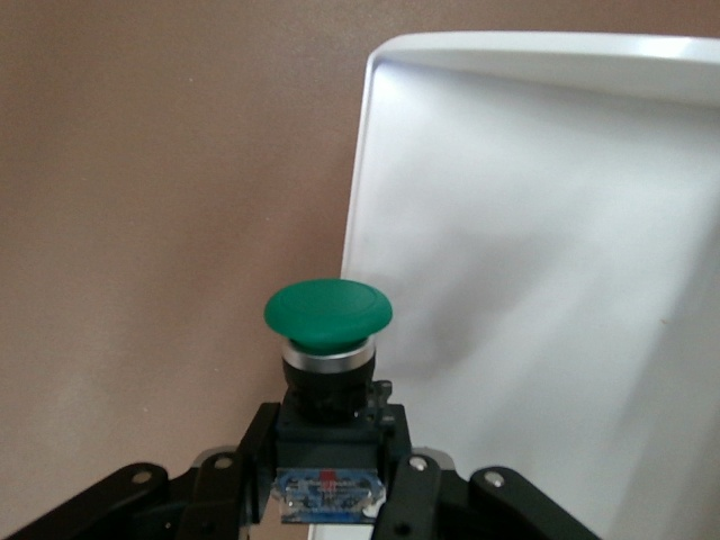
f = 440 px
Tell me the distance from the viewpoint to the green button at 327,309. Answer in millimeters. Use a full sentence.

The z-distance from the camera to the green button at 327,309 is 129 mm.

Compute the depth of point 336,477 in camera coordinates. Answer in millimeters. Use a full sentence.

Point 336,477 appears at a camera distance of 136 mm.

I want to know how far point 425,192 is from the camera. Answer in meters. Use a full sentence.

In camera coordinates, point 425,192 has a depth of 0.16 m.

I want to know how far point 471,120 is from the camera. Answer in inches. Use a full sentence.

The camera is separated from point 471,120 by 6 in.

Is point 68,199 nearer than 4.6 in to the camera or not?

no

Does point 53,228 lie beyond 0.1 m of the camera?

yes

